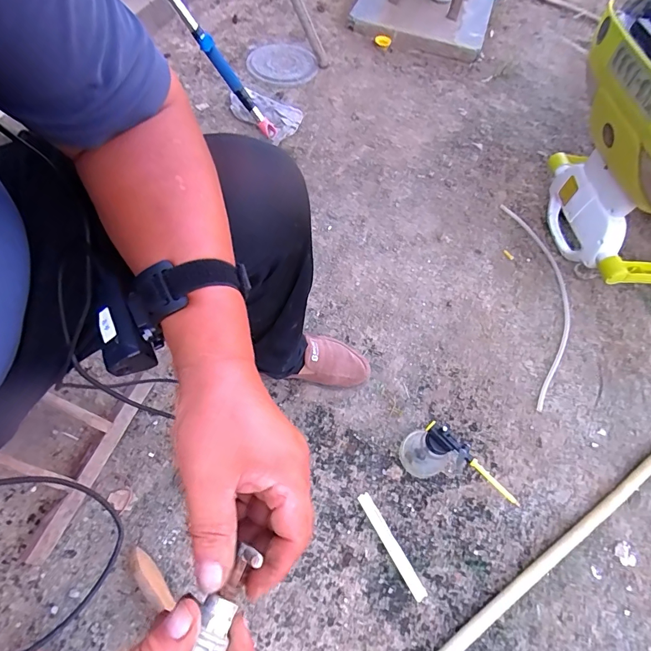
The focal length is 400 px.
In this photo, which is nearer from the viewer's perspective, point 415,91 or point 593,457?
point 593,457

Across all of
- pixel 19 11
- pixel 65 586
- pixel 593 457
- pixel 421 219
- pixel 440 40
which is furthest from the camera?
pixel 440 40

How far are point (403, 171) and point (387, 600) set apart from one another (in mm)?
1028

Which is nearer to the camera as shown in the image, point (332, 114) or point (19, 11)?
point (19, 11)

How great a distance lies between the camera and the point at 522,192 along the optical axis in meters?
1.045

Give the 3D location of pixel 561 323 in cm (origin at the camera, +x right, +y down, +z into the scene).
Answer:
(51.1, -0.4, 85.7)

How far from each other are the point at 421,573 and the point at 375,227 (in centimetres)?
76.0

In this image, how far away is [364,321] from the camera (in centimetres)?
87.1

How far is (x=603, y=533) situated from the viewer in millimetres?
659

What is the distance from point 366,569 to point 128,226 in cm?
61.3

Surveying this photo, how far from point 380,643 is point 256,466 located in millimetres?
539

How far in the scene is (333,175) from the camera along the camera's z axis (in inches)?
44.21

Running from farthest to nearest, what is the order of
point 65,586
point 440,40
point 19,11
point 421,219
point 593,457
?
point 440,40, point 421,219, point 593,457, point 65,586, point 19,11

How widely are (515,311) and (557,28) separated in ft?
3.877

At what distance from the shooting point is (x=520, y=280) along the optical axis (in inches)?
36.03

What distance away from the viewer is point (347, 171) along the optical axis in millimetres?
1146

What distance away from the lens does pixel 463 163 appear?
44.96 inches

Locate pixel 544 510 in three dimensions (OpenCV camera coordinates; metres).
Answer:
(0.374, 0.317, 0.676)

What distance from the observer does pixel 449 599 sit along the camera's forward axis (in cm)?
61.6

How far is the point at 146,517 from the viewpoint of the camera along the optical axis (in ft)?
2.143

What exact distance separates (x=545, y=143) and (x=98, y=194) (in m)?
1.195

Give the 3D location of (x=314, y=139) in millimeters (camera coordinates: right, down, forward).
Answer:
(-35, -576, 1226)

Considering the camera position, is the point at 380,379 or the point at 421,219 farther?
the point at 421,219
